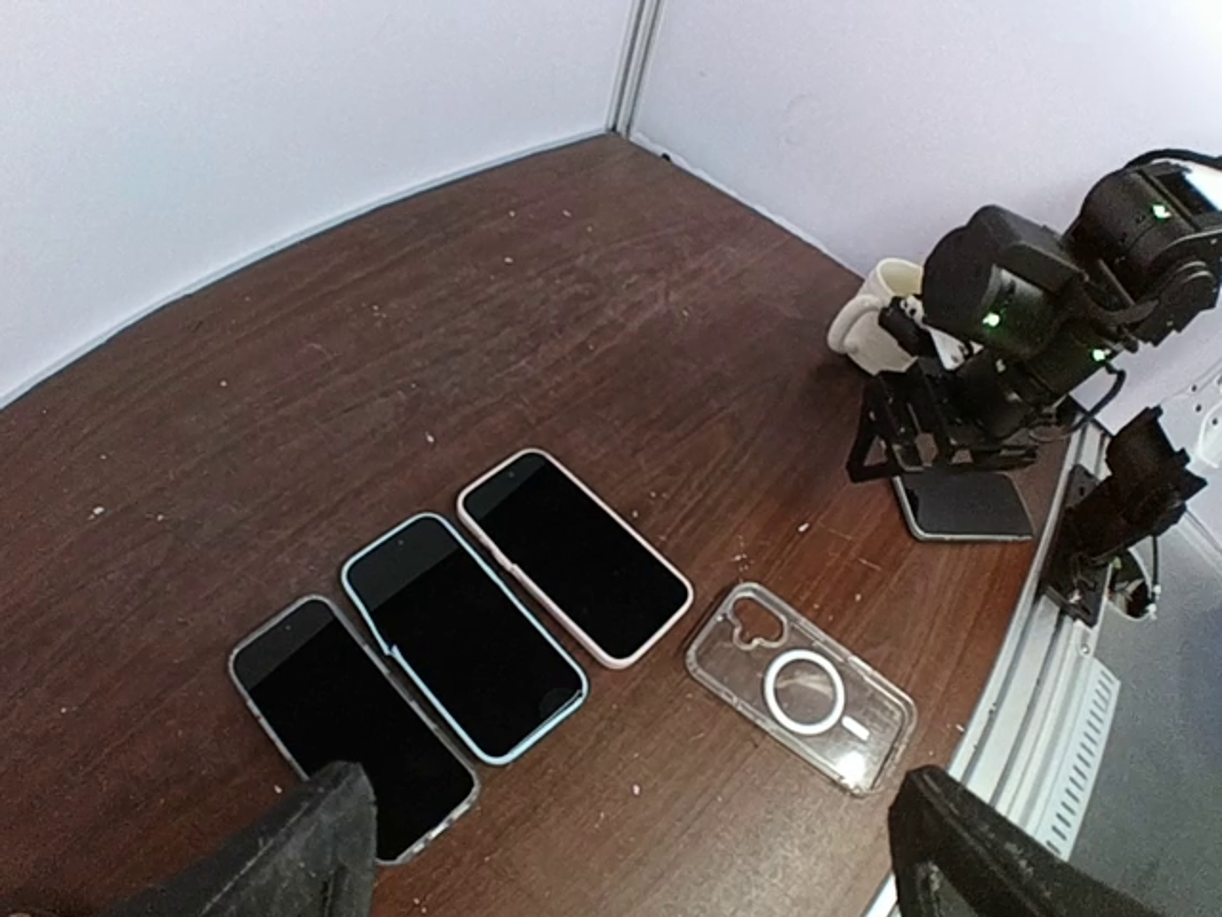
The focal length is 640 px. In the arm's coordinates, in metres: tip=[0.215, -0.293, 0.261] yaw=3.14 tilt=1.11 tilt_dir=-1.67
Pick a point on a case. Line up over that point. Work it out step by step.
Case: pixel (799, 686)
Spot straight below the gripper: (541, 882)
Offset right in the image ≈ 0.152 m
Offset up in the image ≈ 0.121 m
Image right, in the arm's axes = (cos(yaw), sin(yaw)) = (cos(3.14), sin(3.14)) = (-1.000, 0.002)
Image up, in the arm's axes = (-sin(yaw), cos(yaw)) = (-0.002, -1.000)
Move = offset right · image right + offset up · image up = 0.152 · (-1.000, 0.002) + 0.121 · (-0.002, -1.000) = (-0.152, -0.121) m
Goal = tip + move = (0.215, -0.293) + (-0.152, -0.121) = (0.063, -0.414) m
Length of the move = √((-0.152)² + (-0.121)²) = 0.194 m
Lined up already (within 0.02 m)? 0.194 ≥ 0.02, so no
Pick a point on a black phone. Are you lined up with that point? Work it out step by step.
Black phone: pixel (493, 673)
Spot straight below the gripper: (541, 882)
Offset right in the image ≈ -0.034 m
Offset up in the image ≈ 0.112 m
Image right, in the arm's axes = (cos(yaw), sin(yaw)) = (cos(3.14), sin(3.14)) = (-1.000, 0.002)
Image up, in the arm's axes = (-sin(yaw), cos(yaw)) = (-0.002, -1.000)
Move = offset right · image right + offset up · image up = -0.034 · (-1.000, 0.002) + 0.112 · (-0.002, -1.000) = (0.034, -0.112) m
Goal = tip + move = (0.215, -0.293) + (0.034, -0.112) = (0.249, -0.405) m
Length of the move = √(0.034² + (-0.112)²) = 0.117 m
Lined up (within 0.02 m)? 0.117 ≥ 0.02, so no
